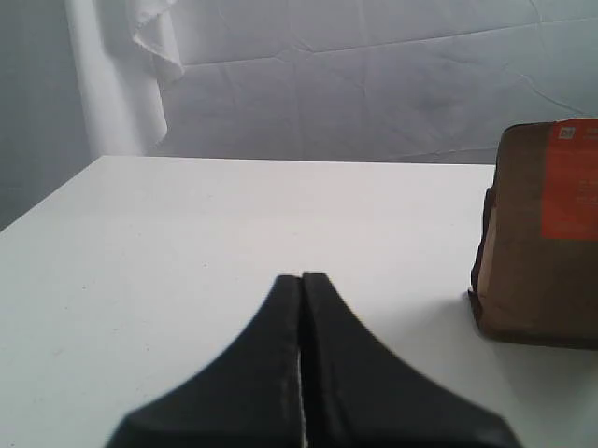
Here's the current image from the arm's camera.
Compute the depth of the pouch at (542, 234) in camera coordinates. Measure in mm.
320
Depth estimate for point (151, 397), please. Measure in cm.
33.0
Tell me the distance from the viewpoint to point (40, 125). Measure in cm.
90.0
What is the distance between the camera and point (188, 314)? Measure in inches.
15.9
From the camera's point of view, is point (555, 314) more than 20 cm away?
Yes.
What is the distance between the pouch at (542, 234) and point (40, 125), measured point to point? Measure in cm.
90.0
